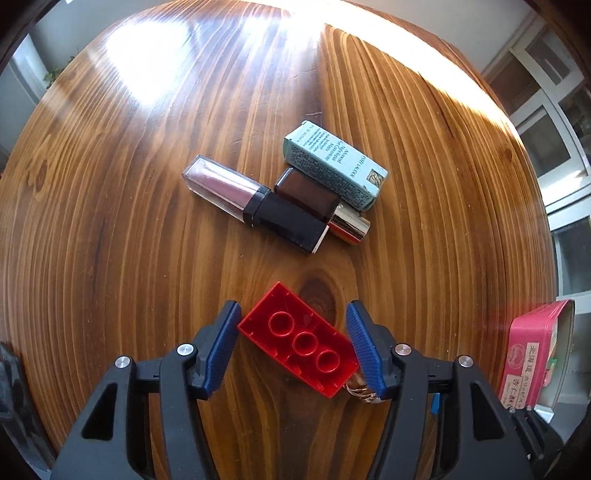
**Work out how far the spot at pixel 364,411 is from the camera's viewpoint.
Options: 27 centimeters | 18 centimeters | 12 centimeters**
12 centimeters

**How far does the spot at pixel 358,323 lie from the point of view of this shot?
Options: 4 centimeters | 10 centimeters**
10 centimeters

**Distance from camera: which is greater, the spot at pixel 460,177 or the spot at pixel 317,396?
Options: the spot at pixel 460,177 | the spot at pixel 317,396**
the spot at pixel 460,177

